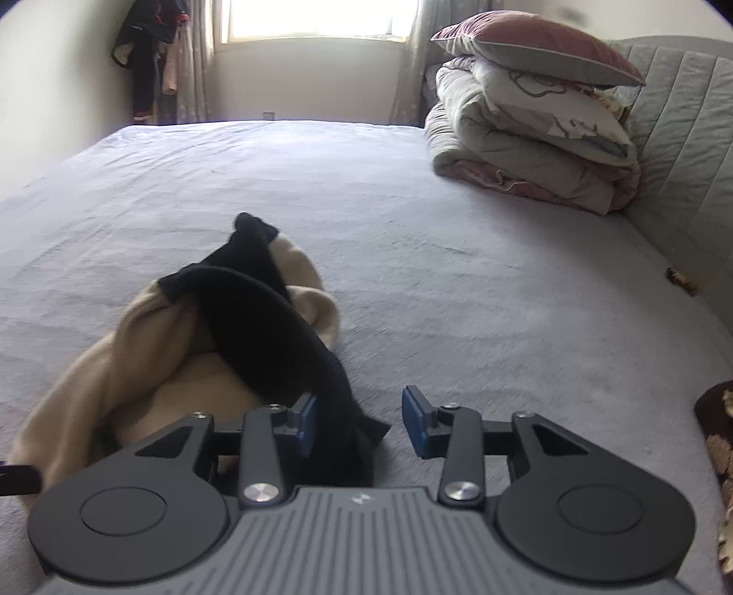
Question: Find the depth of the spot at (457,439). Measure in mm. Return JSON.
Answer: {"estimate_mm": 77}

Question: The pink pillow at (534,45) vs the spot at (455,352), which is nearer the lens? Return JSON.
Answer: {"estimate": "spot at (455,352)"}

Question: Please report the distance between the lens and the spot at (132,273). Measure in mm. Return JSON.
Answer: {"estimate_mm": 359}

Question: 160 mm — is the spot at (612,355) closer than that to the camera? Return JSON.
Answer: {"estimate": false}

